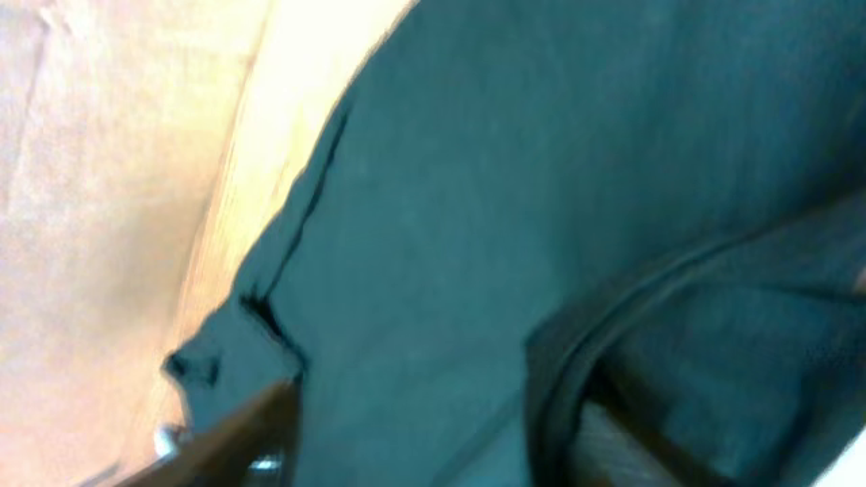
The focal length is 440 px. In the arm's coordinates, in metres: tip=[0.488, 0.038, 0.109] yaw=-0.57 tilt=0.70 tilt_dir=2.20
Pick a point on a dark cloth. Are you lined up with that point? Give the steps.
Dark cloth: pixel (575, 148)
Going straight down, the gripper lands at: (602, 283)
Error right in the image ≈ -0.015 m
Error up in the image ≈ 0.055 m
Image right, in the arm's axes = (cos(yaw), sin(yaw)) = (cos(-0.57), sin(-0.57)) = (0.842, -0.540)
Image up, in the arm's axes = (-sin(yaw), cos(yaw)) = (0.540, 0.842)
Move = error right × image right + error up × image up = -0.015 × (0.842, -0.540) + 0.055 × (0.540, 0.842) = (0.017, 0.054) m
Goal = tip + move = (0.488, 0.038) + (0.017, 0.054) = (0.505, 0.092) m
Length of the move = √(0.017² + 0.054²) = 0.057 m
Lined up (within 0.02 m)? 0.057 ≥ 0.02, so no
